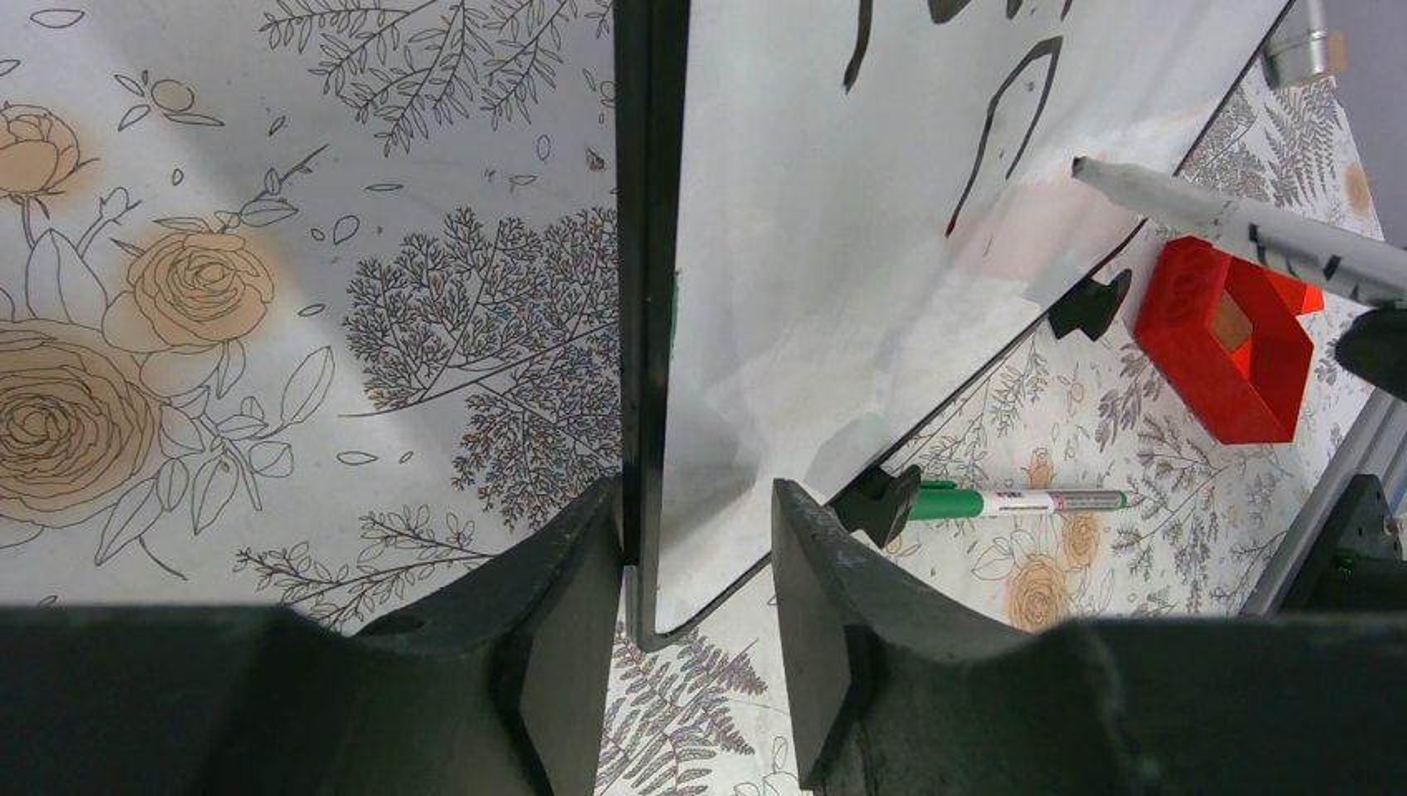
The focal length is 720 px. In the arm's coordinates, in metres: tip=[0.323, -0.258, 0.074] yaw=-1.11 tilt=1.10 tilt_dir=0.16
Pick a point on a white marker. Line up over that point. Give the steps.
White marker: pixel (1316, 252)
Spot straight below the gripper: (696, 495)
Offset right in the image ~ 0.076 m
Offset up in the image ~ 0.041 m
Image right, in the arm's axes = (cos(yaw), sin(yaw)) = (cos(-1.11), sin(-1.11)) = (0.445, -0.896)
Image up, in the arm's axes = (-sin(yaw), cos(yaw)) = (0.896, 0.445)
Move = offset right * image right + offset up * image up = 0.076 * (0.445, -0.896) + 0.041 * (0.896, 0.445) = (0.071, -0.050) m
Goal = tip + move = (0.323, -0.258) + (0.071, -0.050) = (0.394, -0.308) m
Length of the move = sqrt(0.071**2 + (-0.050)**2) = 0.087 m
Already lined up (within 0.02 m)? 0.087 >= 0.02, so no
